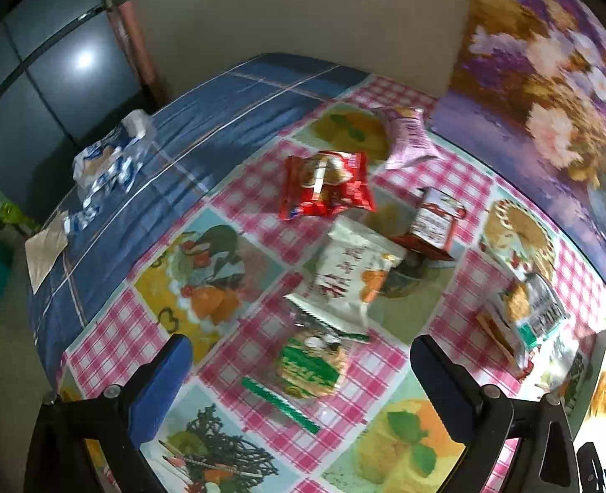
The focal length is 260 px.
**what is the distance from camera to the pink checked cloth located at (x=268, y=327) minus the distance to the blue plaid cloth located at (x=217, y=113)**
-16.1 cm

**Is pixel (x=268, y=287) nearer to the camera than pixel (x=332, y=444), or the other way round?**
pixel (x=332, y=444)

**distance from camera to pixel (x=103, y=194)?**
28.7 cm

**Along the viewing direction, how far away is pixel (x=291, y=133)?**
31.0 cm

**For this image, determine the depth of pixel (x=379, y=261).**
19.7 cm

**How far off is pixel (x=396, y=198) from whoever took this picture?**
24.8 cm

